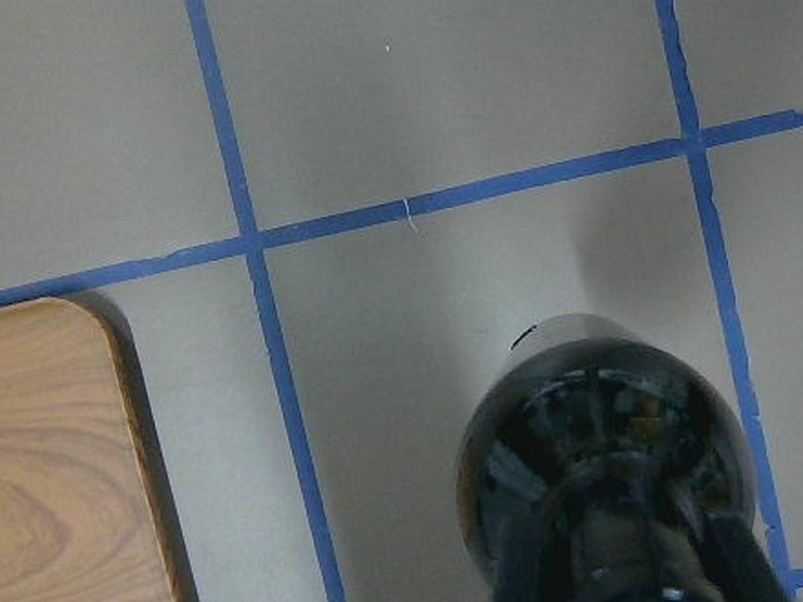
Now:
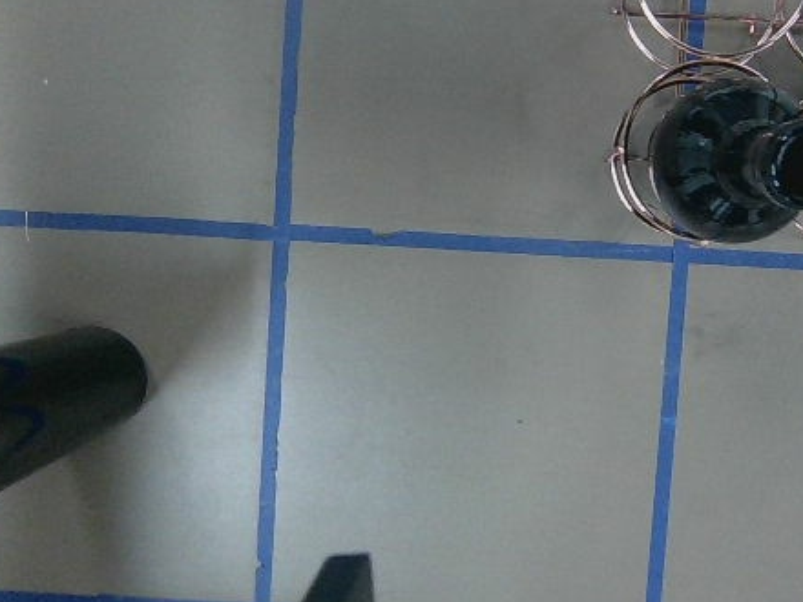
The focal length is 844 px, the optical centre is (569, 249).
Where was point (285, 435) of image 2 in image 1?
[756, 371]
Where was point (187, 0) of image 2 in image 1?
out of view
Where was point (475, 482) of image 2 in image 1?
out of view
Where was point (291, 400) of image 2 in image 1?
[753, 330]
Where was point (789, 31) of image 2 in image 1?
out of view
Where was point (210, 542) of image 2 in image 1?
hidden
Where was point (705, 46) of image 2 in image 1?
out of view
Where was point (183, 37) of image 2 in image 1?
out of view
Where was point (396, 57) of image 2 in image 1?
out of view
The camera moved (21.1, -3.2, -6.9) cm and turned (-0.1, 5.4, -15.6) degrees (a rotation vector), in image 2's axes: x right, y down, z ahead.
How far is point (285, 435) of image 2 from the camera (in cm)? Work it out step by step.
Same point in image 1: (756, 371)
Lens distortion: small
Without the rotation = (756, 371) rotated by (0.1, -5.4, 15.6) degrees = (636, 402)
Shift in x = 636 - 285 = 351 px
Pixels from centre = 636 - 569 = 67 px
Depth = (focal length * move right - pixels from centre * move ahead) / shift = (844 * 21.1 - 67 * (-6.9)) / 351 = (17808.4 - (-462.3)) / 351 = 18270.7 / 351 = 52.1 cm
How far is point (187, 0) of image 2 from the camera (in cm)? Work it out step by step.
Same point in image 1: out of view, so can't triangulate
Estimated depth: about 50.1 cm
